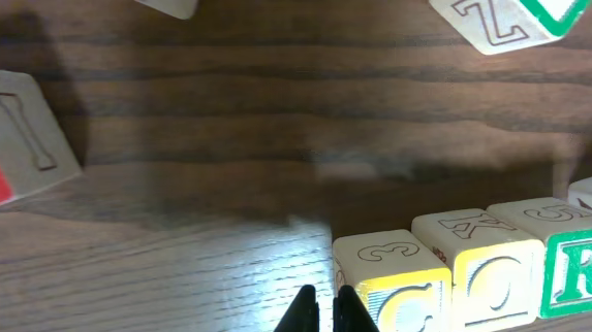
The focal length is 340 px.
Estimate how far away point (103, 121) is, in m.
0.10
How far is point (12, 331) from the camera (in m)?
0.11
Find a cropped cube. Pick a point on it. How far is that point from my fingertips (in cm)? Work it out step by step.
Where the fingertips would meet: pixel (320, 304), depth ~ 9.5 cm
Cropped cube: pixel (492, 253), depth ~ 9.7 cm
Forward = object depth - fingertip depth = 9.7 - 9.5 = 0.2 cm
Right of the fingertips ~ 5.0 cm
Down from the fingertips ~ -1.4 cm
Straight-line distance = sqrt(forward**2 + right**2 + down**2) = sqrt(0.2**2 + 5.0**2 + (-1.4)**2) = 5.2 cm
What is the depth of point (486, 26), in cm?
9.8
